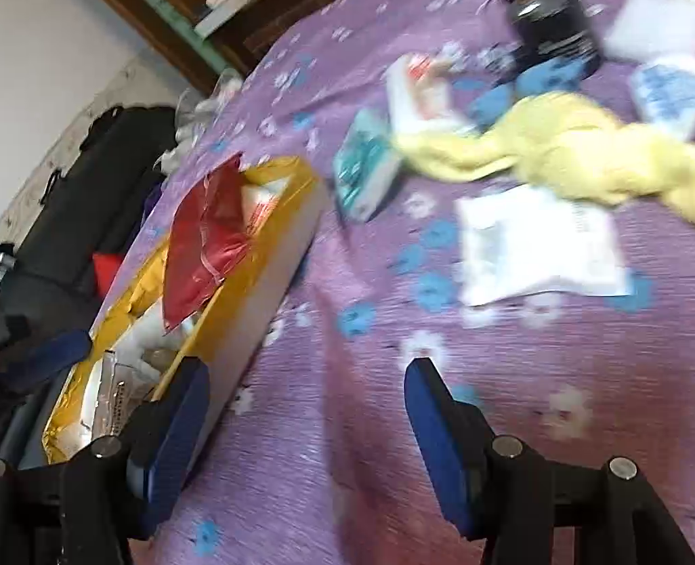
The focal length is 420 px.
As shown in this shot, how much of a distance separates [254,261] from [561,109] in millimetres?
198

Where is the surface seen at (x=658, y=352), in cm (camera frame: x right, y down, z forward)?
(12.3, 2.9, 13.0)

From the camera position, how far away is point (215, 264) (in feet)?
0.789

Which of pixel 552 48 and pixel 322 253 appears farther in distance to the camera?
pixel 322 253

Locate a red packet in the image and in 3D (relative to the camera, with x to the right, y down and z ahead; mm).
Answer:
(206, 238), at (-93, -29, 266)

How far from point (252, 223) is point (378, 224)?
0.090 metres

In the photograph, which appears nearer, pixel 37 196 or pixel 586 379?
pixel 586 379

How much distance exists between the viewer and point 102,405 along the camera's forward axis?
253 mm

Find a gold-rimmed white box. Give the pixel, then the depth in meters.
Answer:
(270, 265), 0.269 meters

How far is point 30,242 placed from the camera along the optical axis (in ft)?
3.563

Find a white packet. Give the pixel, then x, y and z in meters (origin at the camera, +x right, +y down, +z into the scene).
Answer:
[541,245], at (0.096, -0.017, 0.190)

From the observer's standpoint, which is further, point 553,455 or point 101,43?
point 101,43

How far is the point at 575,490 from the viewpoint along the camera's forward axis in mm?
71

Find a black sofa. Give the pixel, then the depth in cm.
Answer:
(95,204), 122.1 cm

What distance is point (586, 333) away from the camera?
0.155 metres

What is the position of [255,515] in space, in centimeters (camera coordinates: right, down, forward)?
(-4.5, 12.1, 18.9)

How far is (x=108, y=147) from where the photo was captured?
129.6 centimetres

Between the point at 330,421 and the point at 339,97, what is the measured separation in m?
0.305

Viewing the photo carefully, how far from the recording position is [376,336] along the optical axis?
8.60 inches

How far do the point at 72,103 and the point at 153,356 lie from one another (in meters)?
1.631

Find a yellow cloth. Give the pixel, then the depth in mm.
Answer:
[582, 157], 162 mm

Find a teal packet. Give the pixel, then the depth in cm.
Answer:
(366, 164), 26.4 cm

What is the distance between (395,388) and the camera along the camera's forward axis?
0.193 meters
